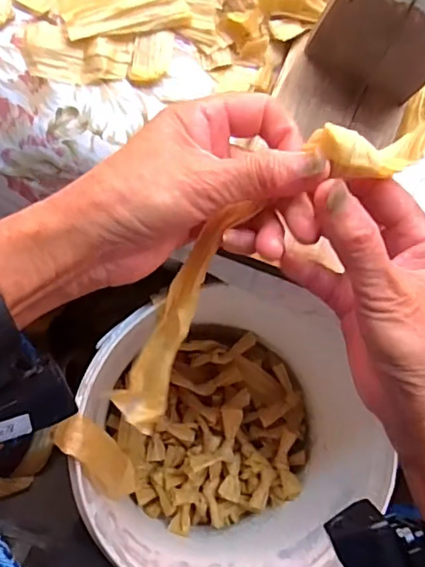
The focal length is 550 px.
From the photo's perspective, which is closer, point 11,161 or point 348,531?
point 348,531

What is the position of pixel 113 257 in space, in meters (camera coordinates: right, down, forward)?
(-0.043, -0.011, 0.239)

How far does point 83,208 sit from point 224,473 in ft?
1.444

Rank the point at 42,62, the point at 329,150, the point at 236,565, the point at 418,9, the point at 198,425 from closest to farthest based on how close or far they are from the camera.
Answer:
1. the point at 329,150
2. the point at 418,9
3. the point at 42,62
4. the point at 236,565
5. the point at 198,425

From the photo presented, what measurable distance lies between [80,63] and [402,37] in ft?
0.629

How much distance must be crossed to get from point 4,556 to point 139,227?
192 mm

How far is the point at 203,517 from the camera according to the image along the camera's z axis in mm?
604

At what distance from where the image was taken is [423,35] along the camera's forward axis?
32.1 centimetres

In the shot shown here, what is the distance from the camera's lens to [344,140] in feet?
0.790

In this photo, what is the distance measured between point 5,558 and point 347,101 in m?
0.343

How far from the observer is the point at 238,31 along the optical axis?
368 mm

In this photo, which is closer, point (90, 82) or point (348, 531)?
point (348, 531)

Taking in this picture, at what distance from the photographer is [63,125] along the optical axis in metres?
0.354

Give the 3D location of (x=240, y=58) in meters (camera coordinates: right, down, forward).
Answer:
(0.018, -0.145, 0.373)

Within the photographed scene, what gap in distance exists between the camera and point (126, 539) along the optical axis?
0.449 m

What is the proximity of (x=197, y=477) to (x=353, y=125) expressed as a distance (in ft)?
1.308

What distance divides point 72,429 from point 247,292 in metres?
0.369

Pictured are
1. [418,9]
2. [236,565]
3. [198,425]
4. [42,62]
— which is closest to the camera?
[418,9]

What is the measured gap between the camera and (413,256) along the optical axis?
260mm

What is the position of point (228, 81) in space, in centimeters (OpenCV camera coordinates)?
(1.0, -12.9, 36.8)

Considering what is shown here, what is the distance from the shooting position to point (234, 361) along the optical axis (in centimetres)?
60.8

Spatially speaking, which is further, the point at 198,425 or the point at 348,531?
the point at 198,425

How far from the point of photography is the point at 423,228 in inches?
10.42
